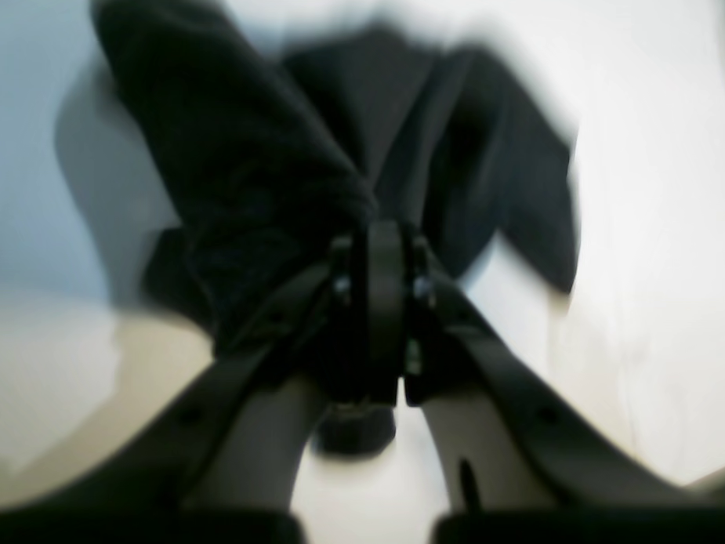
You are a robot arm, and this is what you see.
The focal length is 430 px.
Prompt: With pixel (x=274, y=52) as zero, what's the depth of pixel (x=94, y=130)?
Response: around -1.6 inches

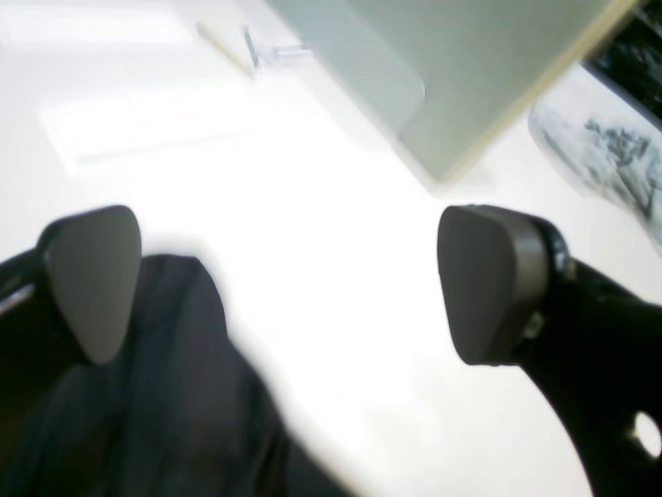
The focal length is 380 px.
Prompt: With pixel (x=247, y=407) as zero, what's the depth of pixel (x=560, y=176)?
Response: around 12.0 inches

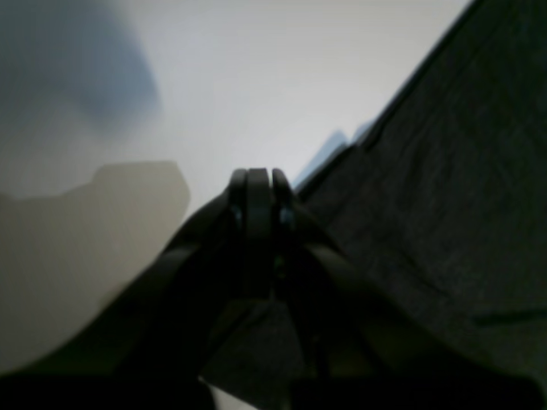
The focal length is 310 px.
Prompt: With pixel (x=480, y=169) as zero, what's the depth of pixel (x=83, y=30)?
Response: around -3.1 inches

